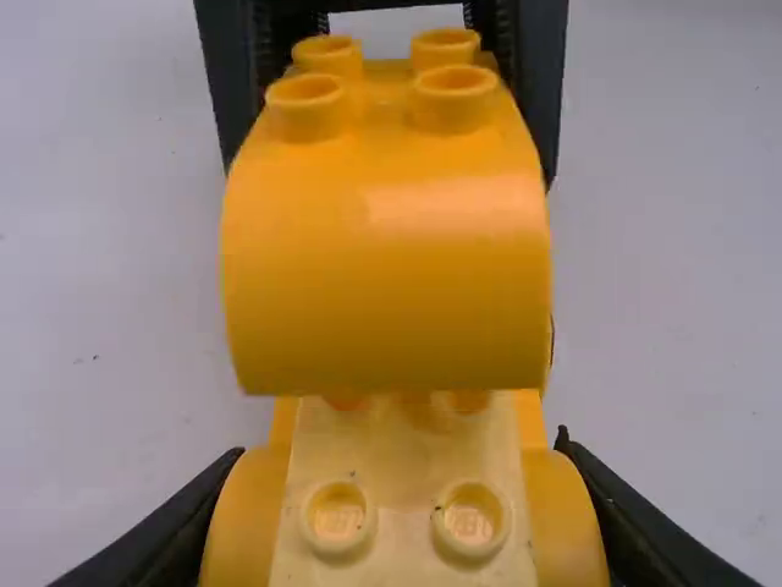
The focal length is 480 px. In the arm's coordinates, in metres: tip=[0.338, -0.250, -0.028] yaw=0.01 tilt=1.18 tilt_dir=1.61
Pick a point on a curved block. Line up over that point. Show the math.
Curved block: at (384, 281)
Spot straight below the gripper: (403, 471)
Offset right in the picture ≈ 0.002 m
Offset up in the picture ≈ -0.003 m
Picture right, in the arm's axes = (cos(yaw), sin(yaw)) = (cos(0.01), sin(0.01)) = (1.000, 0.010)
Picture up, in the arm's axes = (-sin(yaw), cos(yaw)) = (-0.010, 1.000)
Move = offset right × picture right + offset up × picture up = 0.002 × (1.000, 0.010) + (-0.003) × (-0.010, 1.000) = (0.002, -0.003) m
New position = tip + move = (0.338, -0.250) + (0.002, -0.003) = (0.340, -0.253) m
Distance to move = √(0.002² + (-0.003)²) = 0.004 m
Lined up already (within 0.02 m)? 0.004 < 0.02, so yes
